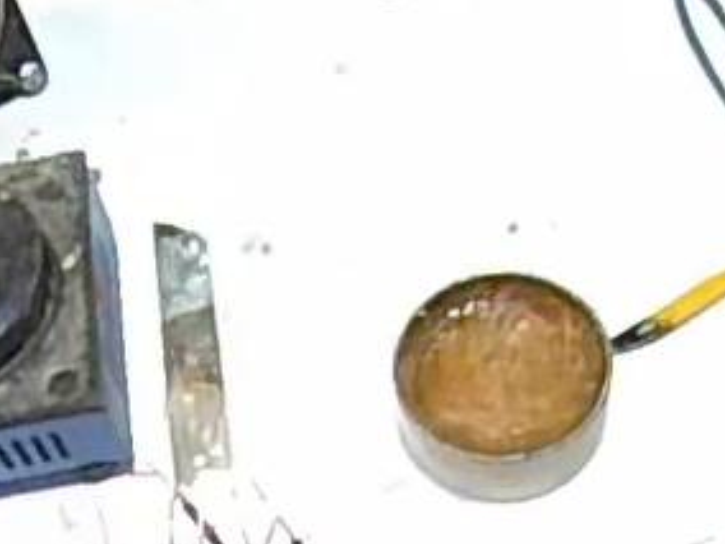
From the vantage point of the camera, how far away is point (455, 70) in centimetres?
52.4

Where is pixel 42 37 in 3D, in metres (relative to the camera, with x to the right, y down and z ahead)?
(-0.117, -0.085, 0.542)

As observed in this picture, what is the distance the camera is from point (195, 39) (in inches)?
21.41

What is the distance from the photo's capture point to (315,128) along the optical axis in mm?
518

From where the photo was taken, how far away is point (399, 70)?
1.733 feet

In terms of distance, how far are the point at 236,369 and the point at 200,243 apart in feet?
0.167

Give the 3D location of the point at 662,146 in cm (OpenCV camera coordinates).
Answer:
(10.1, -4.2, 49.2)

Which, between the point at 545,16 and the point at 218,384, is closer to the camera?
the point at 218,384

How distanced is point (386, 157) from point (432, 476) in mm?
122

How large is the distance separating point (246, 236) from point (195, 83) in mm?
73

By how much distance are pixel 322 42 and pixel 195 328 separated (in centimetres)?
12.7

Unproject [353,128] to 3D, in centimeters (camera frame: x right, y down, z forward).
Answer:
(-0.3, -5.0, 51.5)

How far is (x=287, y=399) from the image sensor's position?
0.458 m

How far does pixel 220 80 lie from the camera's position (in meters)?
0.534

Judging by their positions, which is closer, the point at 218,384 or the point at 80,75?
the point at 218,384

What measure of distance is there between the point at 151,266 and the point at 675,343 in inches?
6.82

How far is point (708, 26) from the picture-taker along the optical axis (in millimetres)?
513

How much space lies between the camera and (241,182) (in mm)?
505

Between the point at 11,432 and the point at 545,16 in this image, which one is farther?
the point at 545,16

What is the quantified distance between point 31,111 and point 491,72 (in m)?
0.164

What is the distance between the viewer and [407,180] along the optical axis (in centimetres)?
50.0
